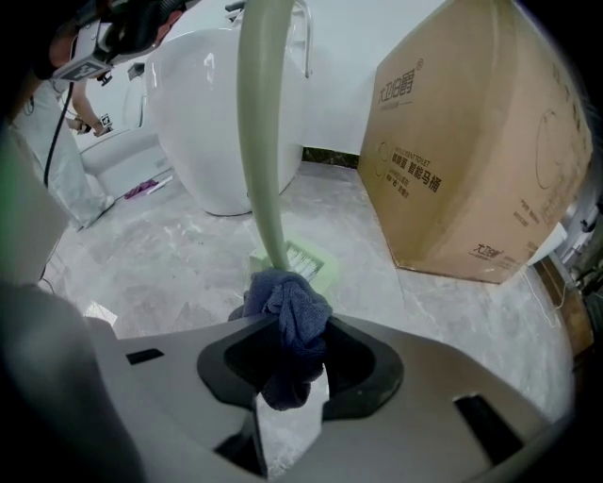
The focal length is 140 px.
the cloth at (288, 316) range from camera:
9.5 cm.
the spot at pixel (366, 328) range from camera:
7.3 cm.
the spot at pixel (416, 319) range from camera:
20.8 cm.
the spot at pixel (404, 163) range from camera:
29.2 cm.
